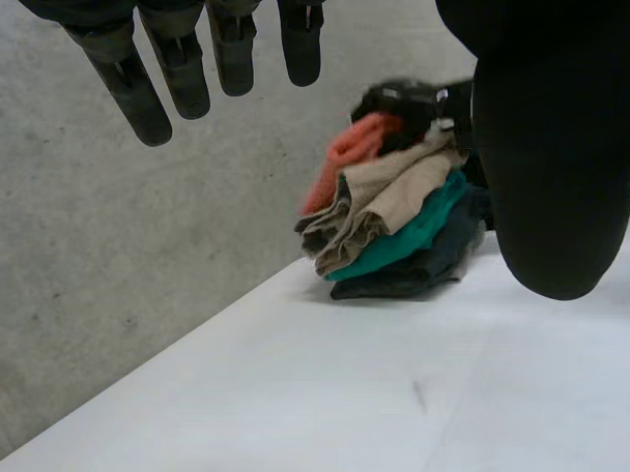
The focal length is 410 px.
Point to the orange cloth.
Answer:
[344,165]

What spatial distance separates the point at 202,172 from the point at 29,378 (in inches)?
17.76

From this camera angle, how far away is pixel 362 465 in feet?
1.04

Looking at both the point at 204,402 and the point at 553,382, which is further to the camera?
the point at 204,402

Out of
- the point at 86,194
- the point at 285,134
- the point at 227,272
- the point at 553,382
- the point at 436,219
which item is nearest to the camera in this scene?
the point at 553,382

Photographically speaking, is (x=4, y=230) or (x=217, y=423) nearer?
(x=217, y=423)

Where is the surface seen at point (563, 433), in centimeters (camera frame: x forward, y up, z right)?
(28.2, -13.8, 17.3)

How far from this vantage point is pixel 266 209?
3.072ft

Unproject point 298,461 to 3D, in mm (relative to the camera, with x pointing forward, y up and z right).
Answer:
(342, -191, -14)

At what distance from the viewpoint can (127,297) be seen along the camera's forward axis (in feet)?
2.25

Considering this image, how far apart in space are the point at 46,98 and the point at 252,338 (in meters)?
0.49

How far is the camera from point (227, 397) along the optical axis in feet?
1.57

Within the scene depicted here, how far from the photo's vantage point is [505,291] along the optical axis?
492mm

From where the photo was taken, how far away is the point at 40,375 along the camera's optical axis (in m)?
0.58

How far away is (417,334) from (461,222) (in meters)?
0.18

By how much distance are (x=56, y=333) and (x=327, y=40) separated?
100.6 cm

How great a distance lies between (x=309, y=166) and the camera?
3.480ft

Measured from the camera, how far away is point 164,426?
46.6cm
